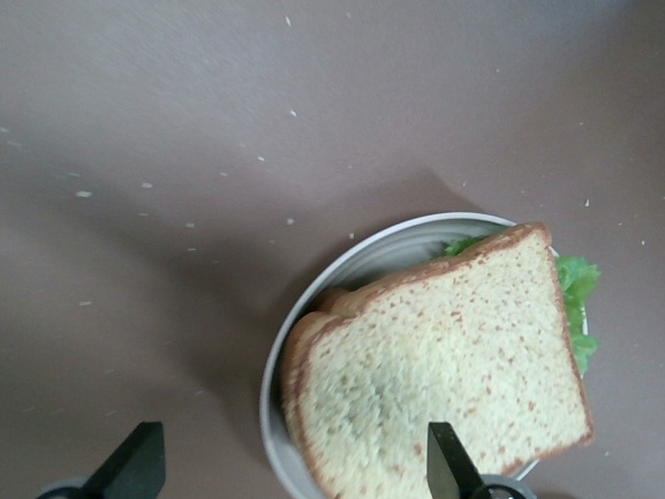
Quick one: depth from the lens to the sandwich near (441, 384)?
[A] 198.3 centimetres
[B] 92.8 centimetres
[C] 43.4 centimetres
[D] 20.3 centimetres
[D] 20.3 centimetres
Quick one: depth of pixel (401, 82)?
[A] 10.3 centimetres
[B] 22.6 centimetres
[B] 22.6 centimetres
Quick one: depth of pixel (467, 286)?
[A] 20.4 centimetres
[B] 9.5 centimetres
[A] 20.4 centimetres
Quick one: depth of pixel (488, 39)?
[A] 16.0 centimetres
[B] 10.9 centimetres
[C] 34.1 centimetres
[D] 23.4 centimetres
[D] 23.4 centimetres
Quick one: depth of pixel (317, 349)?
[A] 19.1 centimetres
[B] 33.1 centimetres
[A] 19.1 centimetres
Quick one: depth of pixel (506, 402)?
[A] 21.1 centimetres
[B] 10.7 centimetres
[A] 21.1 centimetres
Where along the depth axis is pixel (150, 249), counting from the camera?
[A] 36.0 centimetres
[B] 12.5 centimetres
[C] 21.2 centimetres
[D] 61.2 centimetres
[C] 21.2 centimetres
